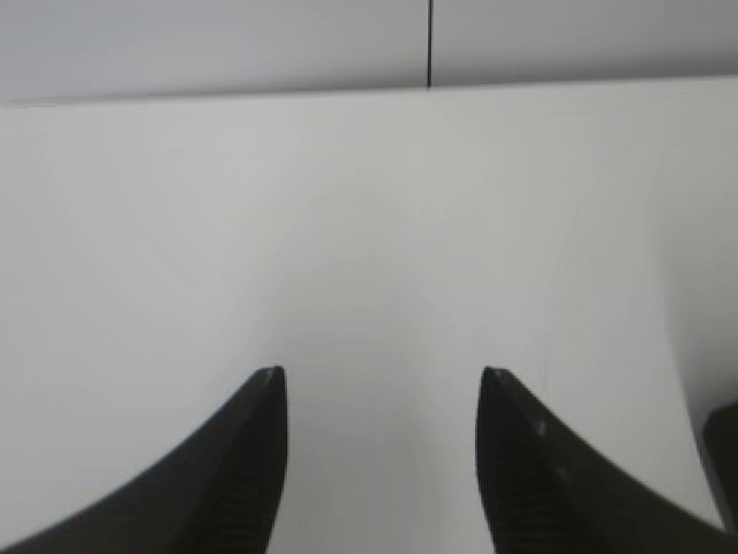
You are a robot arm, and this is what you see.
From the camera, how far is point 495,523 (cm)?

It's about 10.5 cm away.

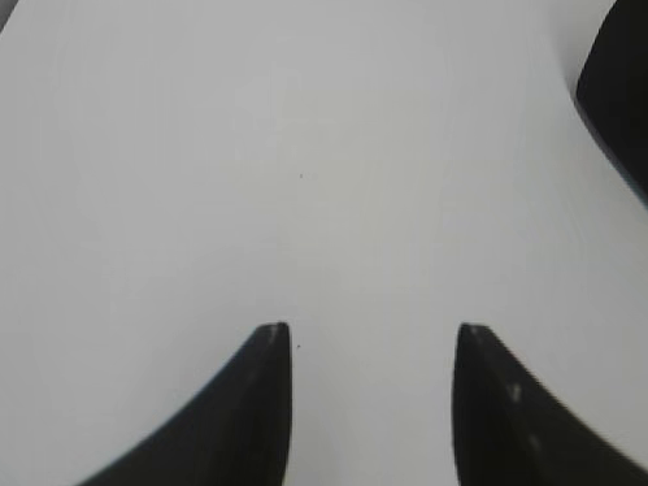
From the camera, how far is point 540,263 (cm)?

It's about 36.3 cm away.

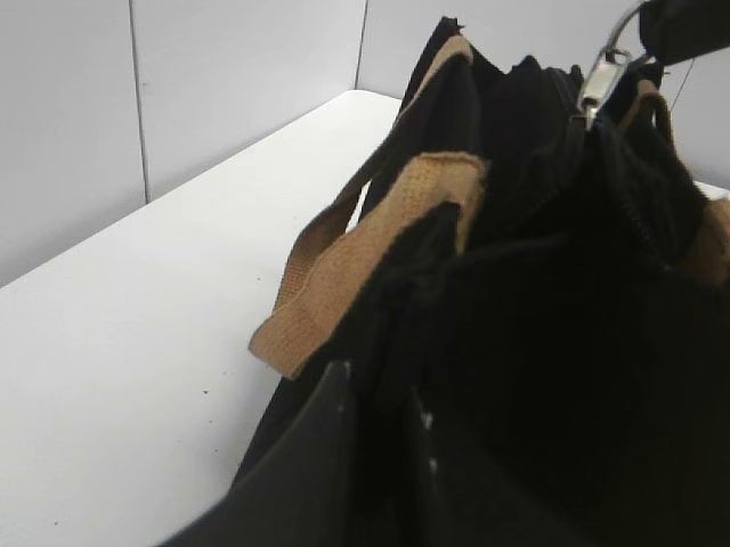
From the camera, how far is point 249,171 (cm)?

It's about 65.3 cm away.

